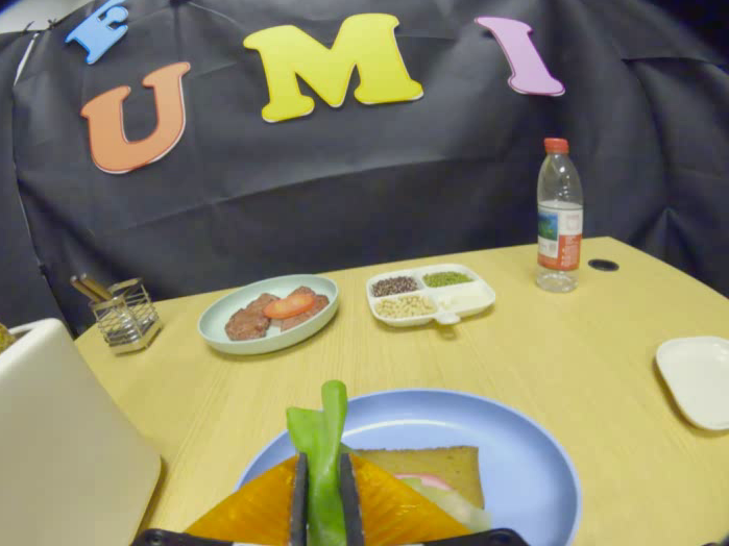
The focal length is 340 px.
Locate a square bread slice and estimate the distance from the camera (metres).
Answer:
(438, 466), 0.154 metres

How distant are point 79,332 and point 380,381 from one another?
3.109 feet

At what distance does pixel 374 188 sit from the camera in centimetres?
70.5

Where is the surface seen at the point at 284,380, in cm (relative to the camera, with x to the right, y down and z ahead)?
(-8.1, 12.5, 31.8)

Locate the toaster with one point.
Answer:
[26, 471]

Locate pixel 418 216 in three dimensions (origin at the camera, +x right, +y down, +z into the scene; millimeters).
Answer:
(121, -146, 731)

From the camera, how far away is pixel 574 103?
2.084 feet

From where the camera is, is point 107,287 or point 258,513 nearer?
point 258,513

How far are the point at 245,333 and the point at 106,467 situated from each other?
0.284 m

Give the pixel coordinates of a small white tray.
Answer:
[710, 381]

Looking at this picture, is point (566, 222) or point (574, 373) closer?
point (574, 373)

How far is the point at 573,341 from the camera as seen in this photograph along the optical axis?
12.01 inches

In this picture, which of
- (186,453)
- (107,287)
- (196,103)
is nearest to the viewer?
(186,453)

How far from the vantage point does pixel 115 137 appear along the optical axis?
1.940 ft

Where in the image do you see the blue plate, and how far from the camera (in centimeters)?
(537, 450), 16.0 centimeters

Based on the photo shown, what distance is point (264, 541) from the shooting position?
0.059m

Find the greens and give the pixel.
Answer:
(321, 450)

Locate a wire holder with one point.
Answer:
[125,315]

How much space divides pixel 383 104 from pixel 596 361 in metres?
0.672

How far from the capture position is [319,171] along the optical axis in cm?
68.6

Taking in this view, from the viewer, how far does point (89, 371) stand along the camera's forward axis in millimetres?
148

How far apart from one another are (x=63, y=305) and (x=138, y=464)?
86.5cm

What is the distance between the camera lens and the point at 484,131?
672 millimetres
